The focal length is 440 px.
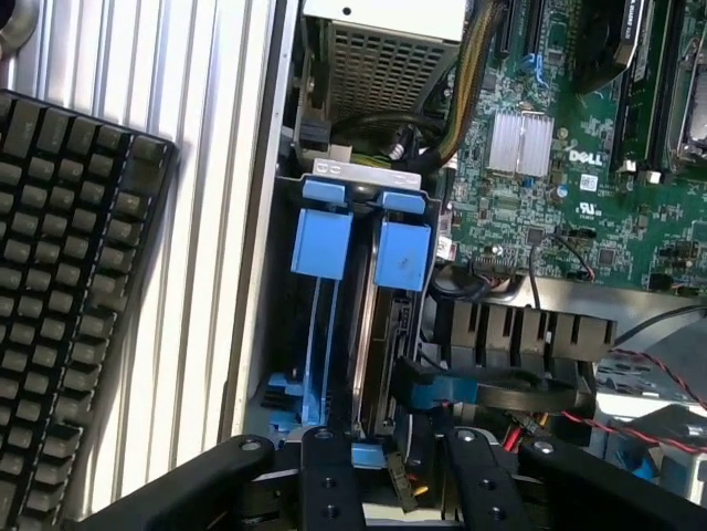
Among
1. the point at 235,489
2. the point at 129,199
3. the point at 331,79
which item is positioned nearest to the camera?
the point at 235,489

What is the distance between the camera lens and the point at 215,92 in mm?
328

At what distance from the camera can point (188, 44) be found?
1.068 feet

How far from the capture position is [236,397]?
162 mm

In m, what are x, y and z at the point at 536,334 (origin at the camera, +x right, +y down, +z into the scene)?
(0.106, 0.037, 0.249)

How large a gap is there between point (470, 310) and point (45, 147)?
29.4 centimetres

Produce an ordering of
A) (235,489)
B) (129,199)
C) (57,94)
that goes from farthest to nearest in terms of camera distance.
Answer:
1. (57,94)
2. (129,199)
3. (235,489)

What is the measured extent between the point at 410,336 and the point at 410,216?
52 millimetres

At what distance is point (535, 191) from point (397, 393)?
0.214 meters

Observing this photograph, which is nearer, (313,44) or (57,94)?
(313,44)

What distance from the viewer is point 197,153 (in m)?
0.328

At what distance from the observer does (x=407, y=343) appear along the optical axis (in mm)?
190

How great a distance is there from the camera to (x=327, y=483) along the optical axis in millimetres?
86

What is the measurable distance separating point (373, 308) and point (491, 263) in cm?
16.4

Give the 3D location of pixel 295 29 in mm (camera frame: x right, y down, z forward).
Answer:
(-22, -91, 162)

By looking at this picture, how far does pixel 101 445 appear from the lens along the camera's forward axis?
1.088 feet

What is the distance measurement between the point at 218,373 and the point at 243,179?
0.151 meters

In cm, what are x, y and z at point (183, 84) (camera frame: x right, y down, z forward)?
(-12.8, -14.1, 32.7)

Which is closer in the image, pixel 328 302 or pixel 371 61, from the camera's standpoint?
pixel 371 61

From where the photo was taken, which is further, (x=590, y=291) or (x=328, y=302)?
(x=590, y=291)

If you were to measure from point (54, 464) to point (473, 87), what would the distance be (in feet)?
1.191

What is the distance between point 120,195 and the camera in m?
0.290

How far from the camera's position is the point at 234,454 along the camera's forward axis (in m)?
0.097
